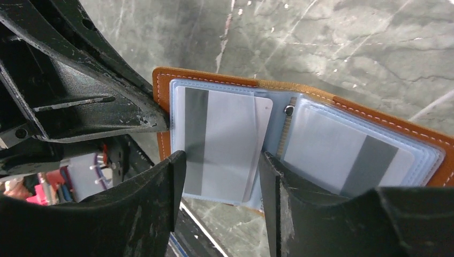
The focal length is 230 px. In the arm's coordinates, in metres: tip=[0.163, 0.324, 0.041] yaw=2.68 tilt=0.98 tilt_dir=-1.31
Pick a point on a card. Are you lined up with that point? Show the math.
Card: at (225, 123)
Going straight down, the gripper lands at: (222, 156)
Offset right in the image ≈ 0.011 m
Offset up in the image ≈ 0.023 m
Image right, in the arm's axes = (cos(yaw), sin(yaw)) = (cos(2.68), sin(2.68)) = (-0.895, 0.445)
Image up, in the arm's axes = (-sin(yaw), cos(yaw)) = (-0.445, -0.895)
Move = offset right × image right + offset up × image up = 0.011 × (-0.895, 0.445) + 0.023 × (-0.445, -0.895) = (-0.020, -0.016) m
New position = tip + move = (0.163, 0.324) + (-0.020, -0.016) = (0.143, 0.308) m
Distance to move = √((-0.020)² + (-0.016)²) = 0.026 m
Lined up (within 0.02 m)? 0.026 ≥ 0.02, so no
